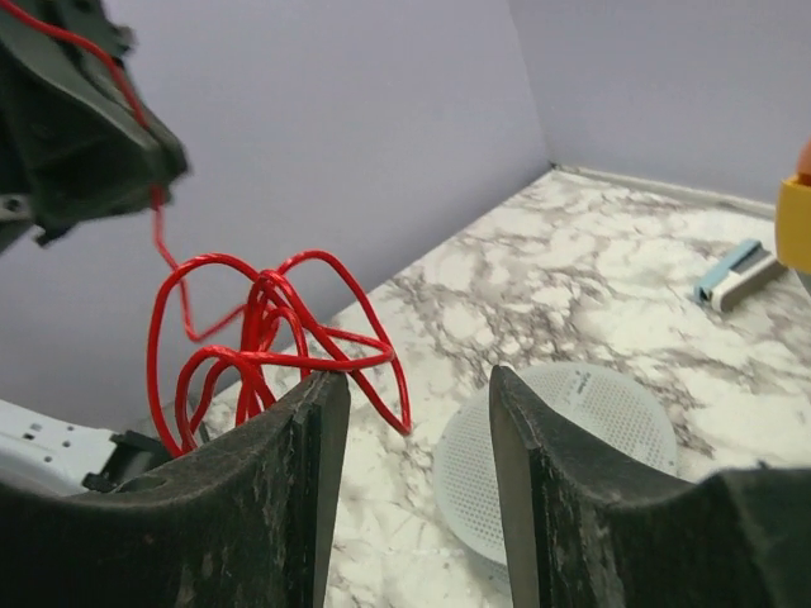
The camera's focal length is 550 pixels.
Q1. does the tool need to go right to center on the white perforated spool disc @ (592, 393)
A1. Yes.

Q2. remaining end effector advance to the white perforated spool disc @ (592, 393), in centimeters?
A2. Looks like 16.9 cm.

